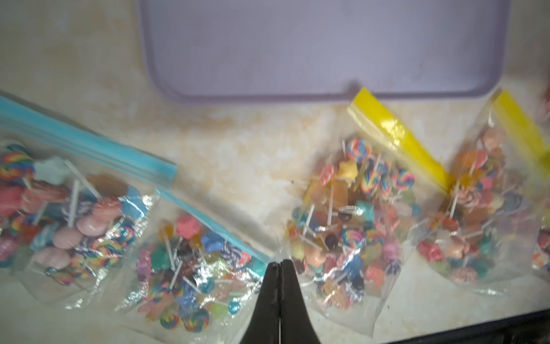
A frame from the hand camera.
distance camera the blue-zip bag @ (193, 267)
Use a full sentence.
In this image, the depth of the blue-zip bag @ (193, 267) is roughly 0.199 meters.
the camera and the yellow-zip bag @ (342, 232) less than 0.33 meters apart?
Yes.
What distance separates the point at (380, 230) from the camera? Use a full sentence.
From where the picture was taken, the point at (380, 230) is about 0.221 meters away.
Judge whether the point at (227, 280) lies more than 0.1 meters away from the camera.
Yes.
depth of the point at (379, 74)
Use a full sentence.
The point at (379, 74) is at a depth of 0.205 meters.
